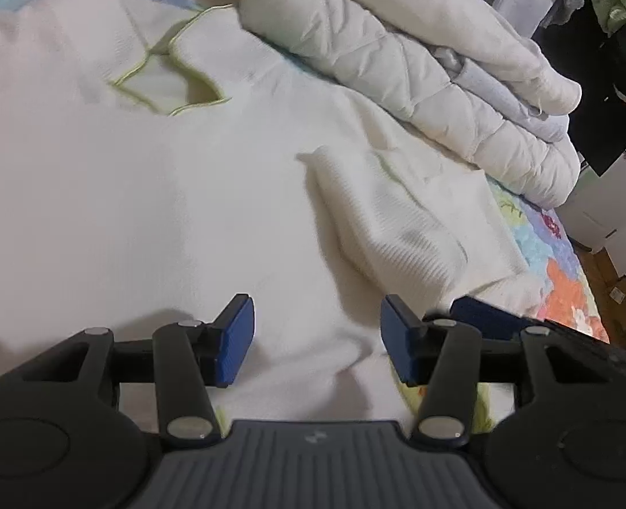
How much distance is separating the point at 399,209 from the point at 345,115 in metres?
0.116

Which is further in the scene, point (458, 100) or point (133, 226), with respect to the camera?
point (458, 100)

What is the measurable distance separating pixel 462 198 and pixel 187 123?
28.8 centimetres

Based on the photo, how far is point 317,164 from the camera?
0.285 meters

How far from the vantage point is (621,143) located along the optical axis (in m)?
1.273

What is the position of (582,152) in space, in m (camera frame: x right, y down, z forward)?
(1.054, -0.371, 1.405)

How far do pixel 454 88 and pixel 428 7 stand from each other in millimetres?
93

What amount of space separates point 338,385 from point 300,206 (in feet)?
0.368

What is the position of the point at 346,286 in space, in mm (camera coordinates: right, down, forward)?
(20, 19, 253)

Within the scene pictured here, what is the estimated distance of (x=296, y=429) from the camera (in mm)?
64

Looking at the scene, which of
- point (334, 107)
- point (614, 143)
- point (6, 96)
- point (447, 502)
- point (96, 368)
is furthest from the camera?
point (614, 143)

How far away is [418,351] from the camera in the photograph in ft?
0.364

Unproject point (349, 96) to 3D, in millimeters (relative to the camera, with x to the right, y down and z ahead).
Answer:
(32, -136, 353)

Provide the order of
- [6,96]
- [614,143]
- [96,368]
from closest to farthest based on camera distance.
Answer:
[96,368], [6,96], [614,143]

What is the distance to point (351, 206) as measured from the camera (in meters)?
0.260

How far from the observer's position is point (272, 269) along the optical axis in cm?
23.1

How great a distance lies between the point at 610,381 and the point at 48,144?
9.22 inches

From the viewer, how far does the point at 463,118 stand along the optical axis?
426 mm

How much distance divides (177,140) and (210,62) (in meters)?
0.076

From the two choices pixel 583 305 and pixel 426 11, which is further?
pixel 583 305

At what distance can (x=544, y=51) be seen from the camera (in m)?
1.188

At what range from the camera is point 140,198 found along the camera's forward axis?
19.7 cm
